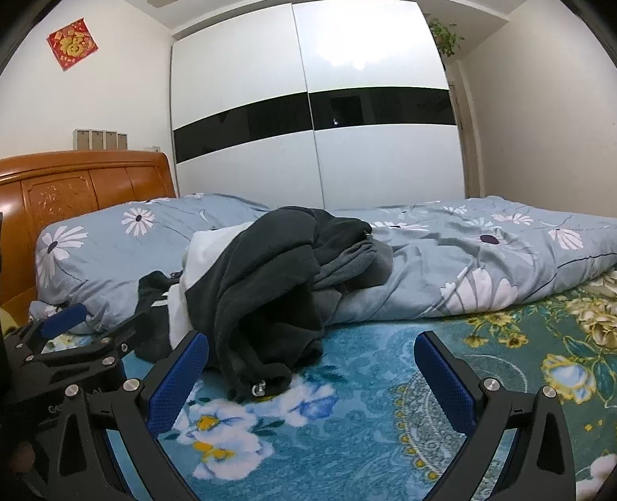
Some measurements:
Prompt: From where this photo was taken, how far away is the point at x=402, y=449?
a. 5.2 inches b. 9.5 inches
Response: a

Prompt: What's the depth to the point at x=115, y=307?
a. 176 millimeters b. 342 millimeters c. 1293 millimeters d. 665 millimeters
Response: b

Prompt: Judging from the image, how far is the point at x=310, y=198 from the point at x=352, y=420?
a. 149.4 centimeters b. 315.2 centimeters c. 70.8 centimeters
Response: a

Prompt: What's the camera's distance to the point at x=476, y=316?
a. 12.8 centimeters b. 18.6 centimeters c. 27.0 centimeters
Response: c

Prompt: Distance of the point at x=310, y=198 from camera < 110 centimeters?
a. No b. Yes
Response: a

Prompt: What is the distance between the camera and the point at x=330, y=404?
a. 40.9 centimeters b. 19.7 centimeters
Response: b

